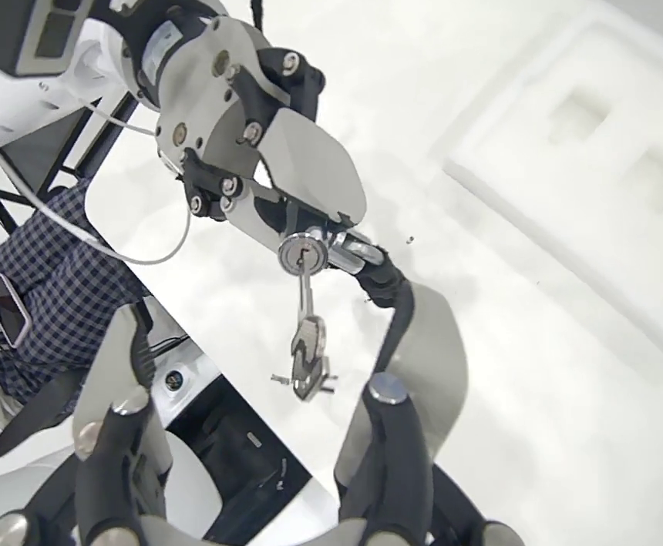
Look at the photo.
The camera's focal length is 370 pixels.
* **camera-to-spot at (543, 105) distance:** 16.0 inches
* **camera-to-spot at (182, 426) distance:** 31.8 inches
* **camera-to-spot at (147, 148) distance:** 21.8 inches
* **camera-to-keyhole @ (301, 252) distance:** 5.6 inches
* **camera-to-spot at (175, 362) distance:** 31.2 inches
